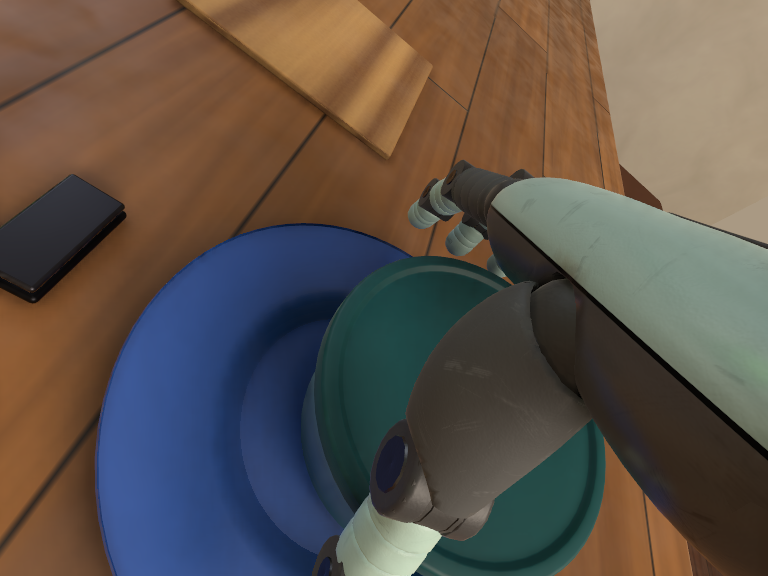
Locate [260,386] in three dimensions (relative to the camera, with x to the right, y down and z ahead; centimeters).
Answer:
(-4.9, 3.9, 17.2)

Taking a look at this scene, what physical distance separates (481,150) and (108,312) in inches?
12.64

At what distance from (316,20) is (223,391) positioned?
0.945 feet

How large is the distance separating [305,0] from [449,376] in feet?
1.132

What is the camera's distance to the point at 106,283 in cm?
16.3

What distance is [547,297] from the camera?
0.076 metres

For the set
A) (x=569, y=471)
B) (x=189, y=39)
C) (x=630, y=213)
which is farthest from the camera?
(x=189, y=39)

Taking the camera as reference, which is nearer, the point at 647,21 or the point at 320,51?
the point at 320,51

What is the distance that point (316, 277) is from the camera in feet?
0.653

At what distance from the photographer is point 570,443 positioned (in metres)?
0.159

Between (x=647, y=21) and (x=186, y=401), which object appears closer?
(x=186, y=401)

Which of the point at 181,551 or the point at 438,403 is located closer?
the point at 438,403

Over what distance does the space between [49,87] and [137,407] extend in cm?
15.1

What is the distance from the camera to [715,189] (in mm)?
2932

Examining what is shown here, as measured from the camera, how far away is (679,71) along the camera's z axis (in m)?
2.498

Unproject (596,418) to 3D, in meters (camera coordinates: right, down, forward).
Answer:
(0.031, 0.019, 0.064)

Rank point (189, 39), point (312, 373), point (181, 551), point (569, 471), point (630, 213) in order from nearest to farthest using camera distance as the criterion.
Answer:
point (630, 213) → point (181, 551) → point (569, 471) → point (312, 373) → point (189, 39)

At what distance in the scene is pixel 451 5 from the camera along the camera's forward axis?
514mm

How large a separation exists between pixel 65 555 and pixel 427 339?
0.412ft

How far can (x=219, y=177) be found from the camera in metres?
0.214

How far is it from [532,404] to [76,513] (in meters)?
0.139

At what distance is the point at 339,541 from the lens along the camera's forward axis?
0.103 meters

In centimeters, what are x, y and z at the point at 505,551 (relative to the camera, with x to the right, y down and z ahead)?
(3.6, 7.8, 12.8)
